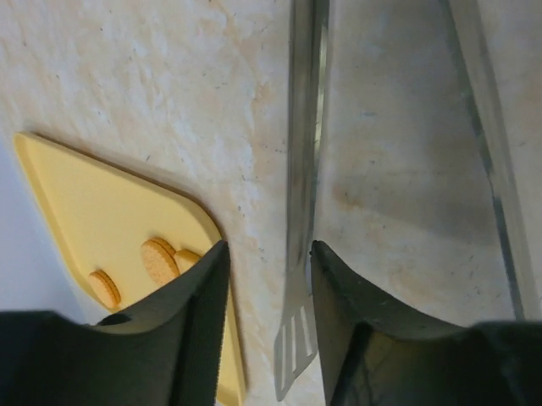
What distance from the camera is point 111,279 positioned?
41.9cm

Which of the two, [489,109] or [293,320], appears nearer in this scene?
[489,109]

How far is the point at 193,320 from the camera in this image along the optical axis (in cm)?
7.6

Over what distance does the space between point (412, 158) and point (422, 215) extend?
2.4 cm

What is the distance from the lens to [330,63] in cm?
13.8

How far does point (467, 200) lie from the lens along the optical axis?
5.06 inches

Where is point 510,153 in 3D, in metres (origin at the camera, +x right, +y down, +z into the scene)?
(0.075, -0.016, 0.114)

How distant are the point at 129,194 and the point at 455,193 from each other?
0.237 meters

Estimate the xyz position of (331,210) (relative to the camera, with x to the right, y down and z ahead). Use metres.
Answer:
(0.028, 0.003, 0.170)

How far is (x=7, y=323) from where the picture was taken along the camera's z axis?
0.033 meters

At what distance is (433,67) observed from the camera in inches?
4.60

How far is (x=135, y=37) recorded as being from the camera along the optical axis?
0.204 meters

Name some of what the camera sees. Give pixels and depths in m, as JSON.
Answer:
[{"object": "yellow tray", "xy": [91, 203], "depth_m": 0.350}]

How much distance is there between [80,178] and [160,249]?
125 millimetres

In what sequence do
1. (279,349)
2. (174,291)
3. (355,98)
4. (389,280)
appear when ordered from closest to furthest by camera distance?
(174,291) → (355,98) → (389,280) → (279,349)

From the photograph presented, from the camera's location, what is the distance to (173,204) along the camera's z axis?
0.800 feet

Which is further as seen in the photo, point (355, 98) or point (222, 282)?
point (355, 98)

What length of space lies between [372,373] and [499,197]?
0.090 m
